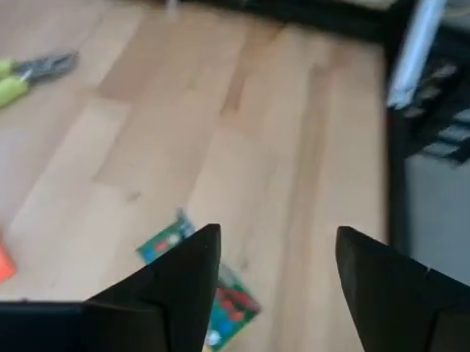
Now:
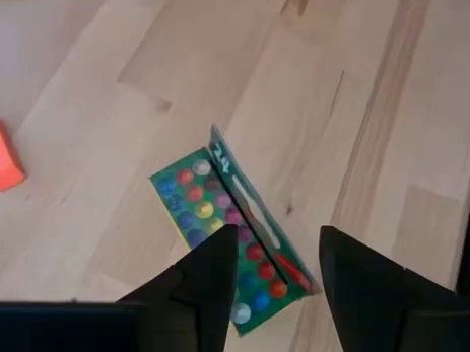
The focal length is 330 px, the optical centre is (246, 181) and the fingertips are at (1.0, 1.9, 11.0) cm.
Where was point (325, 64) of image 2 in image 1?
[258, 151]
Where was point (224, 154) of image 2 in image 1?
[188, 225]
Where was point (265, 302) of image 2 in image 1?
[229, 325]
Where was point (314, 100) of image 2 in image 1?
[253, 181]
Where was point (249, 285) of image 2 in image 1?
[216, 316]
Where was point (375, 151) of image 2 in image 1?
[306, 216]
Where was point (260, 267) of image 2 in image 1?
[221, 302]
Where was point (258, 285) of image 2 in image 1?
[222, 315]
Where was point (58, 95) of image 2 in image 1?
[42, 198]
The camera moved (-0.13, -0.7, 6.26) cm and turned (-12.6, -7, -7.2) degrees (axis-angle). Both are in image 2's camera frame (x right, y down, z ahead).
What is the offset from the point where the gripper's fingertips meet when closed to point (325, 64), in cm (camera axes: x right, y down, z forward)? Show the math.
Match in image 1: (258, 151)
Lens distortion: small
Without the rotation = (258, 151) rotated by (12.6, 7, 7.2) degrees = (309, 79)
Disparity in x = 309 - 325 = -16 px
Pixels from centre = 309 - 246 = 63 px
Depth = (focal length · move right - pixels from centre · move ahead) / disparity = (330 · (-0.13) - 63 · 6.26) / (-16) = (-42.9 - 394.38) / (-16) = -437.28 / (-16) = 27.3 cm
Right of the camera = (x - centre x) · depth / focal length = (325 - 246) · 27.3 / 330 = 6.5 cm
Down from the camera = (y - centre y) · depth / focal length = (64 - 181) · 27.3 / 330 = -9.7 cm
Offset = (right, down, depth) - fingertips = (6.5, -9.7, 27.3) - (1.0, 1.9, 11.0) = (5.5, -11.6, 16.3) cm
Between the fingers? no
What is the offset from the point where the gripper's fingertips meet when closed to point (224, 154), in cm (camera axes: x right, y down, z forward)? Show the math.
Match in image 1: (188, 225)
Lens distortion: small
Without the rotation = (188, 225) rotated by (12.6, 7, 7.2) degrees = (229, 147)
Disparity in y = 147 - 154 = -7 px, too small to triangulate
Depth by eye ≈ 12.6 cm
Right of the camera = (x - centre x) · depth / focal length = (224 - 246) · 12.6 / 330 = -0.8 cm
Down from the camera = (y - centre y) · depth / focal length = (154 - 181) · 12.6 / 330 = -1.0 cm
Offset = (right, down, depth) - fingertips = (-0.8, -1.0, 12.6) - (1.0, 1.9, 11.0) = (-1.8, -2.9, 1.6) cm
Between the fingers? no
